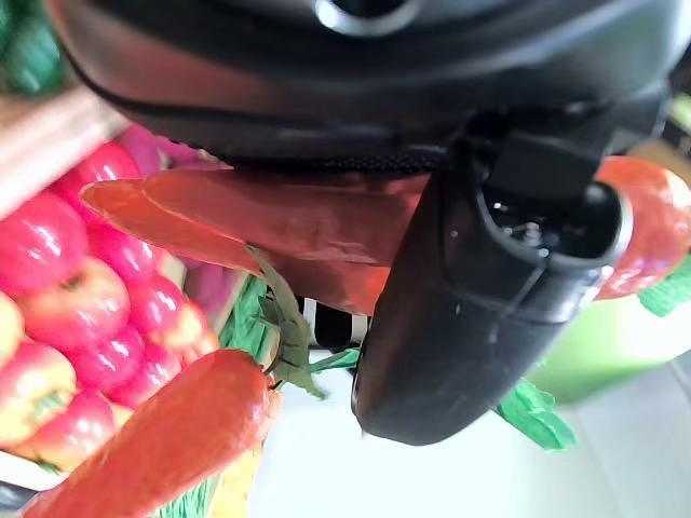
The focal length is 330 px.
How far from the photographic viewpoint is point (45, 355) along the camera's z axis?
0.740 feet

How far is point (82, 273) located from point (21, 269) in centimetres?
5.0

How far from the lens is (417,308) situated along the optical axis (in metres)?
0.068

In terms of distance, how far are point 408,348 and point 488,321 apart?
0.061 ft

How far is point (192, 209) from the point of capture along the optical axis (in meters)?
0.088

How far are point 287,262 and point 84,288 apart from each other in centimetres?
25.0

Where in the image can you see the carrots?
(282, 216)

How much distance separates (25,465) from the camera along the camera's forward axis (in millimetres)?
226

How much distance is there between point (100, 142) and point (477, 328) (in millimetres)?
320

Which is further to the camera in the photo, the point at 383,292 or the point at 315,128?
the point at 383,292

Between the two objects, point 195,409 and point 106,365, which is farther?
point 106,365

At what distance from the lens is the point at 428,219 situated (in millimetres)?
64

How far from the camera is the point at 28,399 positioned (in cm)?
21.4

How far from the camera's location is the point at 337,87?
45 mm

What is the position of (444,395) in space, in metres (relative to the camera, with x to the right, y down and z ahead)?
(0.020, 0.029, 0.078)

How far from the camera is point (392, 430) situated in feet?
0.296

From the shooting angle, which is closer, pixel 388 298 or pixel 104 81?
pixel 104 81

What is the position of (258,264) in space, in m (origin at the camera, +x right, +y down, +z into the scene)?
(-0.031, -0.003, 0.097)
